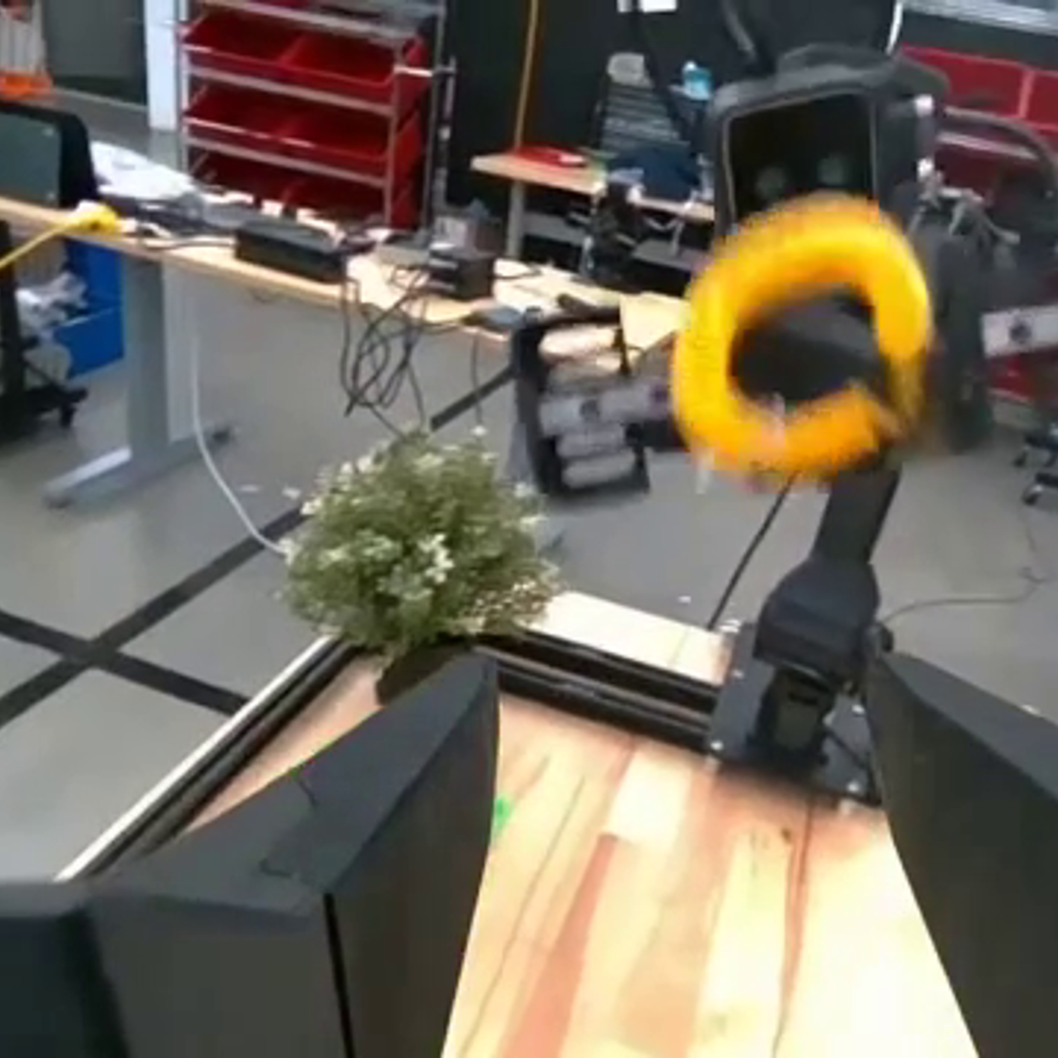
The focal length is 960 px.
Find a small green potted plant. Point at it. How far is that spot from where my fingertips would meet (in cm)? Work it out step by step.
Where the fingertips would meet: pixel (692, 704), depth ≈ 11.0 cm
Small green potted plant: pixel (415, 551), depth ≈ 64.4 cm
Ahead = object depth - fingertip depth = 64.4 - 11.0 = 53.4 cm
Right of the fingertips ≈ -13.7 cm
Down from the fingertips ≈ -1.0 cm
Total distance = √(ahead² + right² + down²) = √(53.4² + (-13.7)² + (-1.0)²) = 55.1 cm
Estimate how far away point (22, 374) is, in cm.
284.1
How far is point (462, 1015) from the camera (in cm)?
52.8
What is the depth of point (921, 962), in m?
0.614
